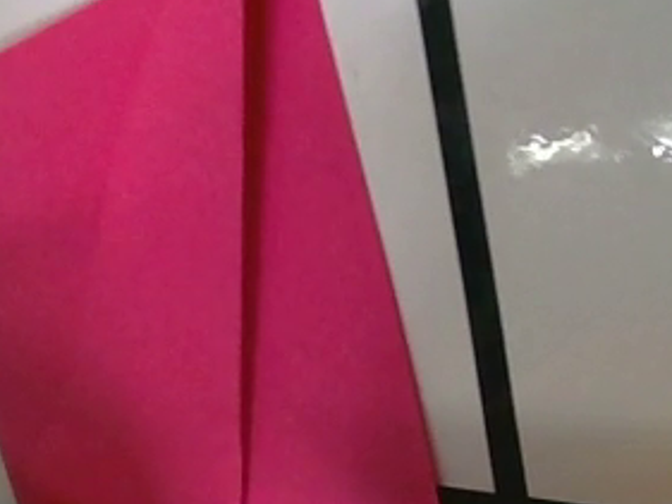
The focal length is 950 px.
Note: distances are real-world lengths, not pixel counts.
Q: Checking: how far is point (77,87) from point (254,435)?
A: Approximately 2.1 in.
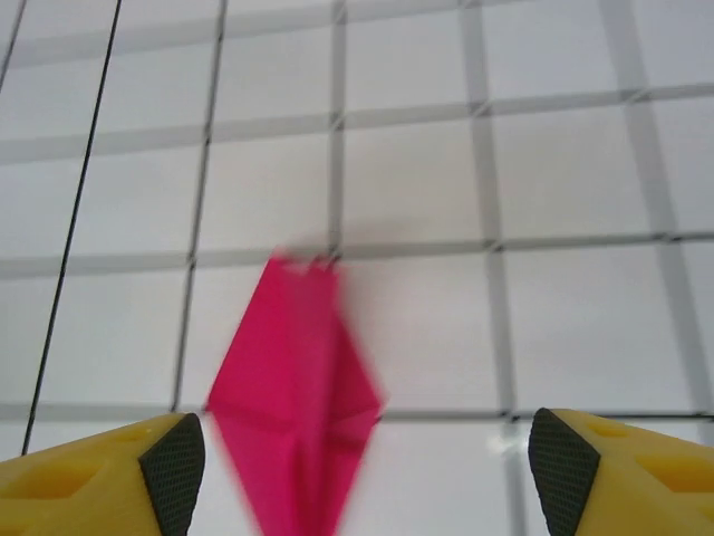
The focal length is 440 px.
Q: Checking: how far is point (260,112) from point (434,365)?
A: Approximately 8.8 in.
